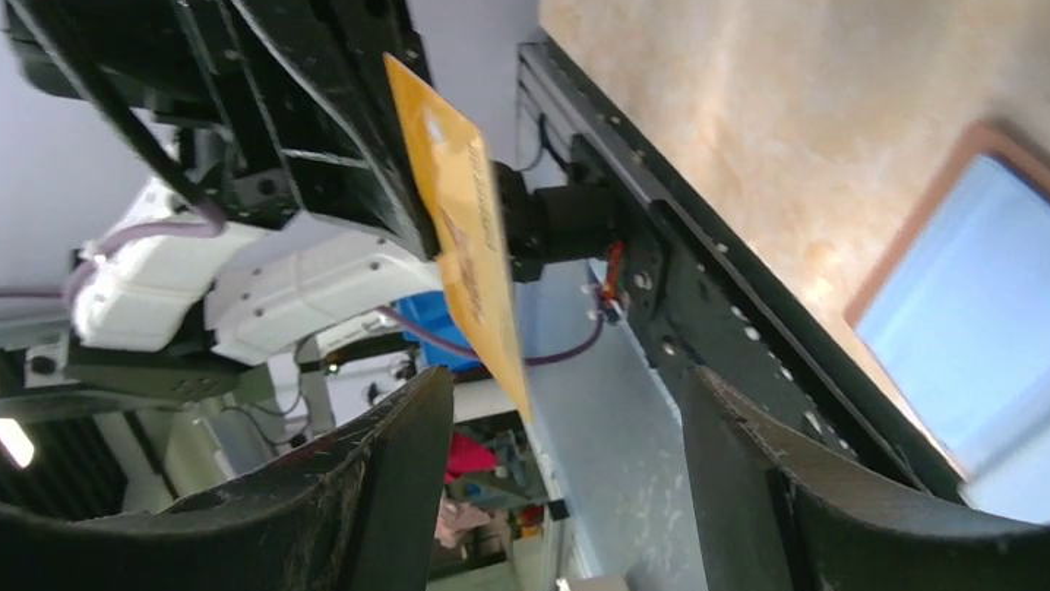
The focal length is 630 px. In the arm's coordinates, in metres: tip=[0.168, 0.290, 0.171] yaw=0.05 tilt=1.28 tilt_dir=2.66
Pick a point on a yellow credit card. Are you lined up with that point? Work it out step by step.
Yellow credit card: at (458, 220)
Where the gripper would land if lowered straight down: (1029, 299)
Offset right in the image ≈ -0.026 m
Offset up in the image ≈ 0.032 m
Image right, in the arm's axes = (cos(yaw), sin(yaw)) = (cos(0.05), sin(0.05)) = (0.999, 0.050)
Image up, in the arm's axes = (-sin(yaw), cos(yaw)) = (-0.050, 0.999)
Move = offset right * image right + offset up * image up = -0.026 * (0.999, 0.050) + 0.032 * (-0.050, 0.999) = (-0.028, 0.031) m
Target = tip + move = (0.168, 0.290) + (-0.028, 0.031) = (0.140, 0.321) m
Length of the move = sqrt((-0.028)^2 + 0.031^2) = 0.042 m
Lined up (within 0.02 m)? 0.042 >= 0.02, so no
